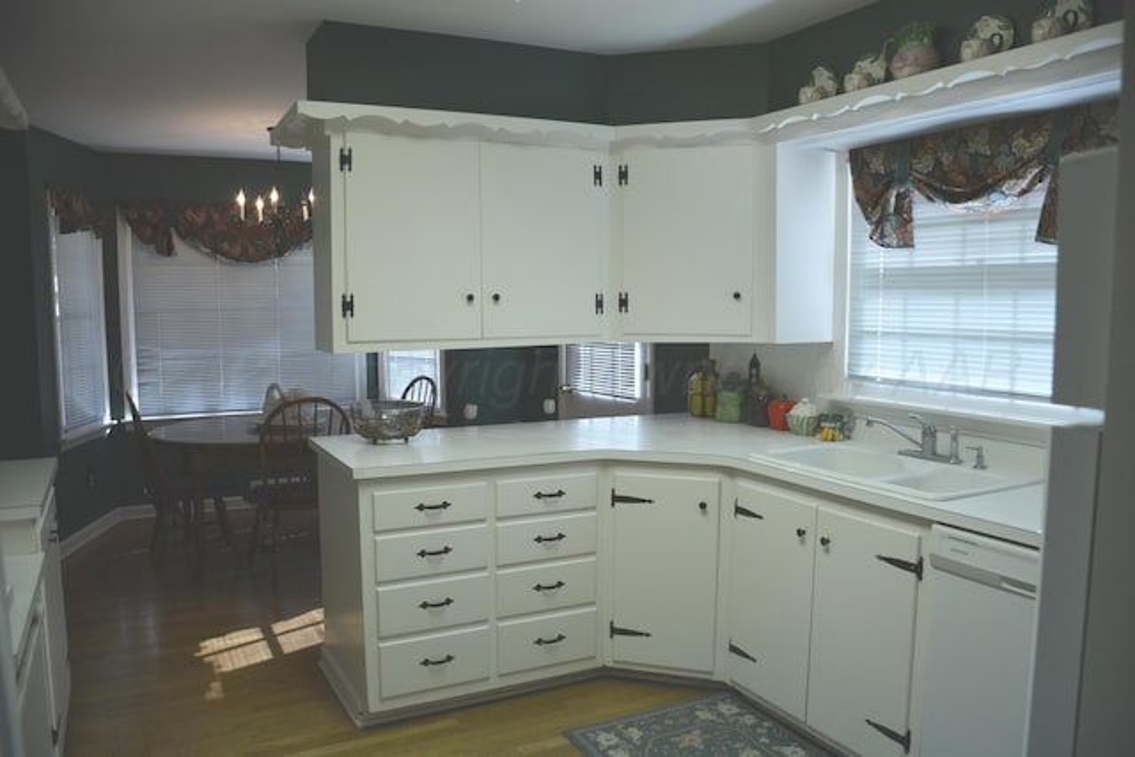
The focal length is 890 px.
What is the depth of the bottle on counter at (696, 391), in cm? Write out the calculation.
Edge pixels: (698, 370), (696, 417)
Real span ≈ 20.9 cm
Span in the image = √((698 − 696)² + (417 − 370)²) = 47 px
Distance = focal length × real span ÷ span in the image = 890 × 20.9 ÷ 47 = 395.8 cm
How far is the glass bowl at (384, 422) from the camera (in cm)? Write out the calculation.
Edge pixels: (350, 416), (426, 416)
Real span ≈ 28.0 cm
Span in the image = 426 − 350 = 76 px
Distance = focal length × real span ÷ span in the image = 890 × 28.0 ÷ 76 = 327.9 cm
